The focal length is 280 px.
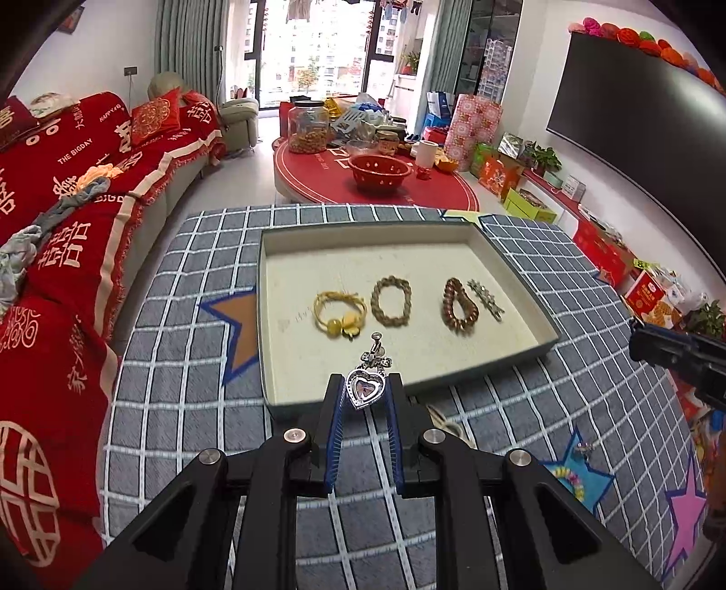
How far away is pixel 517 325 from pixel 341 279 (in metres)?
0.211

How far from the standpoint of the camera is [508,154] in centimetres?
209.8

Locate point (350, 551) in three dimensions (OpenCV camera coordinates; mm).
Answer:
(-11, 163, 138)

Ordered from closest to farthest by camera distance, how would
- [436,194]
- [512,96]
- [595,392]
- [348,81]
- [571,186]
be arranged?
[595,392] < [436,194] < [571,186] < [512,96] < [348,81]

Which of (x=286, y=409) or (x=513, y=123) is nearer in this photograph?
(x=286, y=409)

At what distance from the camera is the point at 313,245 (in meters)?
0.332

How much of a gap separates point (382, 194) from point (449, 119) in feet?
8.587

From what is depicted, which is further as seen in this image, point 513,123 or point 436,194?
point 513,123

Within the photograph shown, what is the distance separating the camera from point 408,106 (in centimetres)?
307.5

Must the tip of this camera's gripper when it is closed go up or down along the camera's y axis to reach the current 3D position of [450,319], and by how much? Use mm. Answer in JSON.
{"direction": "up", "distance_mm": 26}

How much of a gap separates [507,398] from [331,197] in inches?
25.27

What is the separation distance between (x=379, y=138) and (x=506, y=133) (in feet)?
6.576

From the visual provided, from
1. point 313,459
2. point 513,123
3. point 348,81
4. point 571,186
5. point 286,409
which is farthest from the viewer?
point 348,81

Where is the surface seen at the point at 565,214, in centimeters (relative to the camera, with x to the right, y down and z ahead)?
(142.9, -69.0, 155.2)

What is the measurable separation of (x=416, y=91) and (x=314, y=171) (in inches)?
115.98

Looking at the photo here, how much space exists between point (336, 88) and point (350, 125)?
11.798 feet

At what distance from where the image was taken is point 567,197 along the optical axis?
1632mm

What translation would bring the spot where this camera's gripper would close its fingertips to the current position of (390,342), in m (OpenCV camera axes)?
(0.023, -0.005, 0.125)

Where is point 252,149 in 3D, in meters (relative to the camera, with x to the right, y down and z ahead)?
(-1.089, -1.540, 2.190)

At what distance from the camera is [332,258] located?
1.080 ft

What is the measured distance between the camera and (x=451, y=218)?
451 millimetres

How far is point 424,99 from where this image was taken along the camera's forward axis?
2.578 metres

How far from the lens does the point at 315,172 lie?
80.9cm

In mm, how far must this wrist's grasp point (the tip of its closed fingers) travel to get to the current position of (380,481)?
101

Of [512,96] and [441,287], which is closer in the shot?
[441,287]

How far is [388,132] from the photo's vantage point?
38.56 inches

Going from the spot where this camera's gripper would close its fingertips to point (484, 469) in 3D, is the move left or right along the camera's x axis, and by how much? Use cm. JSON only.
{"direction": "right", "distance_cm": 3.3}
